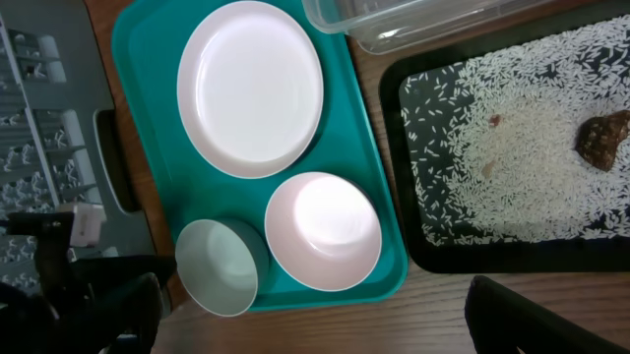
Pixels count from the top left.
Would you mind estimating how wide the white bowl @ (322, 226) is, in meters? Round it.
0.13 meters wide.
